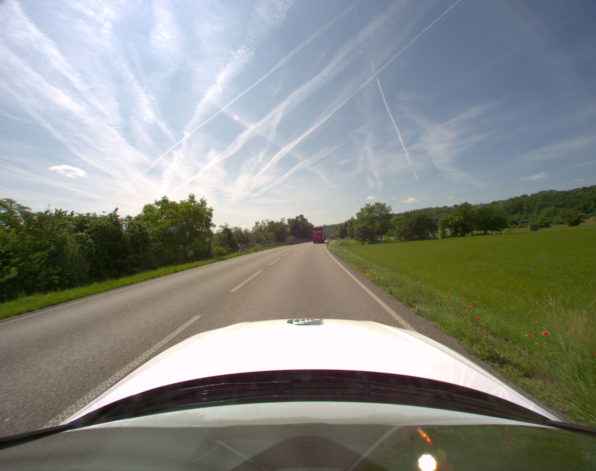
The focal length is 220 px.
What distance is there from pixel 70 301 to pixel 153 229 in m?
10.7

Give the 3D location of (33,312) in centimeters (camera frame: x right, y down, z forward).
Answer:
(-594, 172, 494)

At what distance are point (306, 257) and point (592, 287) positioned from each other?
1291cm

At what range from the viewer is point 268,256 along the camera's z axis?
18.3 meters

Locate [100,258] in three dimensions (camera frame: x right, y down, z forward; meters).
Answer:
(-9.43, 1.12, 10.44)

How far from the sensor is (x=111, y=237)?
11.4m

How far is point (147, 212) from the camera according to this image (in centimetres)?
1764

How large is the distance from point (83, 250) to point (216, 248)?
13.0 meters

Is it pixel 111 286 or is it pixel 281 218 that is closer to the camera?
pixel 111 286

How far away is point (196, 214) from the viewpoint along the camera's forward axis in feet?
58.6

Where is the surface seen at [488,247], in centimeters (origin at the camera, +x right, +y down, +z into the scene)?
(2126, 151, 2546)

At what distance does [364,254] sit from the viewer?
31671 millimetres

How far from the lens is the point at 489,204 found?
64.4 meters

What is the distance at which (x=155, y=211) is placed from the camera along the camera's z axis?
17439 millimetres

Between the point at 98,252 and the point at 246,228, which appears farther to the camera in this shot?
the point at 246,228

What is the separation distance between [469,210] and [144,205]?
256 ft

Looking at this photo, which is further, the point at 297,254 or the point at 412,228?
the point at 412,228

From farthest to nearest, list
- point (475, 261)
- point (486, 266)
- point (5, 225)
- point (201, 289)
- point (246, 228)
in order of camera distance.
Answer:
point (246, 228), point (475, 261), point (486, 266), point (5, 225), point (201, 289)

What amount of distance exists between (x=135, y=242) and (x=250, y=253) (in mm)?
11394

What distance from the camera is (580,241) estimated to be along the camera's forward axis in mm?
24142

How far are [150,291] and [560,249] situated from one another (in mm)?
29592

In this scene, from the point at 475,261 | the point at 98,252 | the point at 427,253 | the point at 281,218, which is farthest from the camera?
the point at 281,218

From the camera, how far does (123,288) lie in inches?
287
